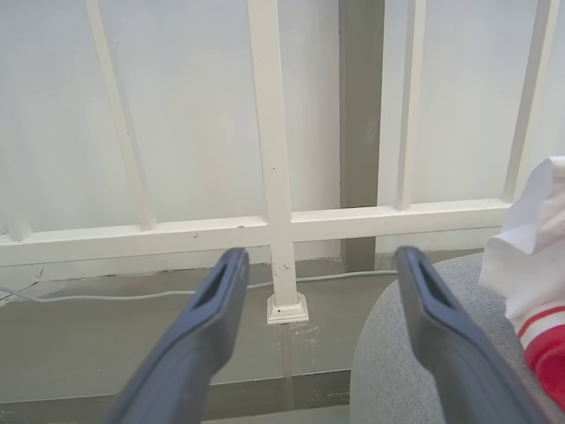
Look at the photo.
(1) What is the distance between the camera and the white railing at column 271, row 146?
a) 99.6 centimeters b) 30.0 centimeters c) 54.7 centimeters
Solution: c) 54.7 centimeters
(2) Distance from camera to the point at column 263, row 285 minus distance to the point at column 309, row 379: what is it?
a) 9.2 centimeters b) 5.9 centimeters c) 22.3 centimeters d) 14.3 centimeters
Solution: c) 22.3 centimeters
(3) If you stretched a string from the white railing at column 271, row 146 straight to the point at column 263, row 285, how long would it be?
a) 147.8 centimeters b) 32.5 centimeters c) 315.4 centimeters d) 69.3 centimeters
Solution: b) 32.5 centimeters
